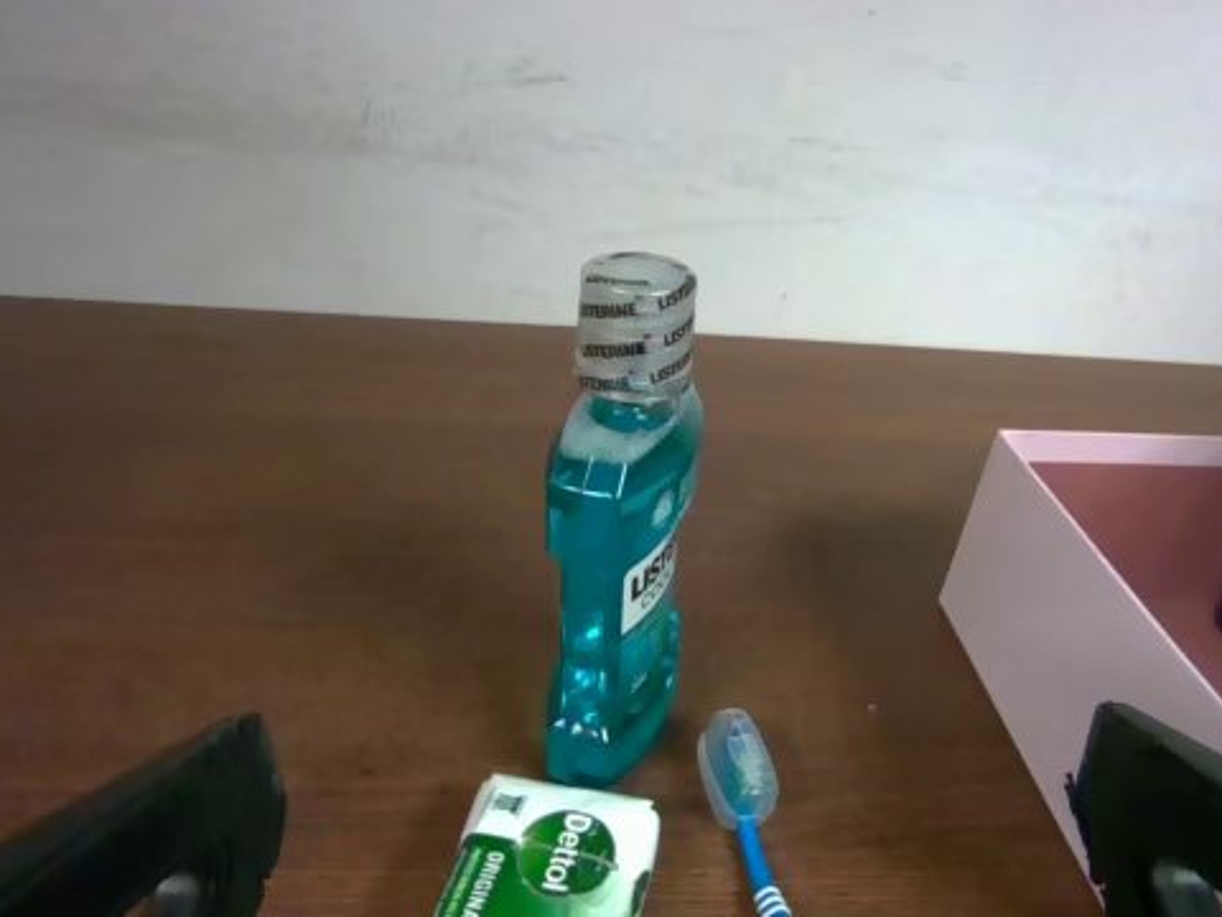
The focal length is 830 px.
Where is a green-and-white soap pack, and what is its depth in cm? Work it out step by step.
Position in the image: (558, 844)
Edge pixels: (463, 844), (651, 875)
Apparent span = √((651 − 463)² + (875 − 844)²) = 191 px
True span ≈ 5.3 cm
Depth = focal length × true span ÷ apparent span = 830 × 5.3 ÷ 191 = 23.0 cm
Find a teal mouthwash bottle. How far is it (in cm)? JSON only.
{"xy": [630, 434], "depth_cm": 22.4}
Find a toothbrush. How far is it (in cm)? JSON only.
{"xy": [731, 755], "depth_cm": 27.7}
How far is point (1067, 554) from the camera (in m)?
0.29
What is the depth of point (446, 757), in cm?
28.9
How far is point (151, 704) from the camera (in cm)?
29.5
